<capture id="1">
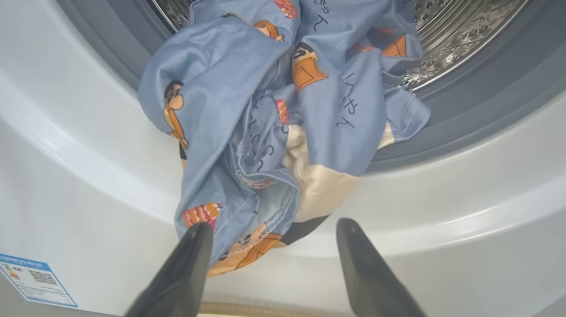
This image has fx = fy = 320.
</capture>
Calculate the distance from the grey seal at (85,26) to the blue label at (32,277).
~0.283 m
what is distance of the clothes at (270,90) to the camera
Its depth is about 0.169 m.
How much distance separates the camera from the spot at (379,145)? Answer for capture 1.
It's 0.179 m away.
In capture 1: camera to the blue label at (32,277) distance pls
I'd say 0.305 m.
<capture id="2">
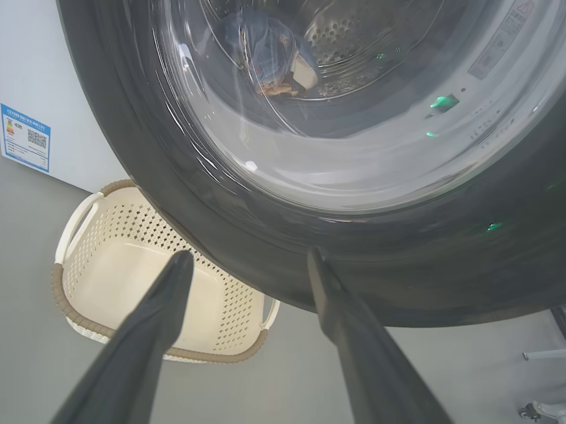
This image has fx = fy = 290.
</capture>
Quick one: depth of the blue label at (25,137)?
The camera is 0.359 m from the blue label at (25,137).
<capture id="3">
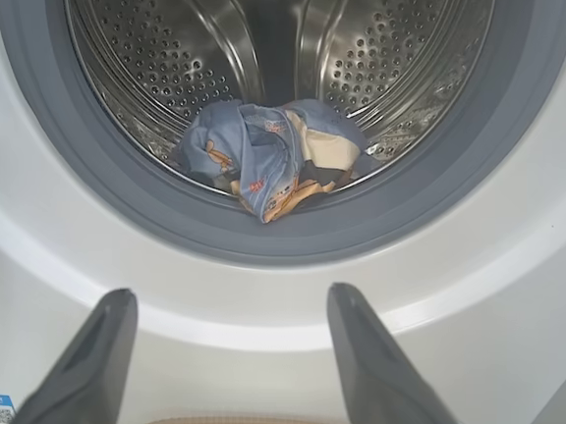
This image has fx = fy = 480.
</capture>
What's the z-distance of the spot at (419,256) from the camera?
0.362 m, roughly.
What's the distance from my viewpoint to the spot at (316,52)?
Its depth is about 0.546 m.
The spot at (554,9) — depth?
About 0.266 m from the camera.
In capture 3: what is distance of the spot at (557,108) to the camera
0.302 m from the camera.
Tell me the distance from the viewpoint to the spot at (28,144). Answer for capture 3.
Estimated at 0.289 m.
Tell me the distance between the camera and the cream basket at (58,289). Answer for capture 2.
About 0.269 m from the camera.
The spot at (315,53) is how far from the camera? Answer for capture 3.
0.547 m.
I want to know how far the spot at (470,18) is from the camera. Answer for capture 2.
It's 0.295 m away.
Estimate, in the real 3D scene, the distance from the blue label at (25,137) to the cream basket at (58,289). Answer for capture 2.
It's about 0.242 m.
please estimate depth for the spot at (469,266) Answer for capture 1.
Looks like 0.243 m.
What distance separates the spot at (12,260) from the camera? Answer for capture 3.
0.316 m, roughly.
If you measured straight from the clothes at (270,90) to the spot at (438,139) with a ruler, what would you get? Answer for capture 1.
The distance is about 0.105 m.
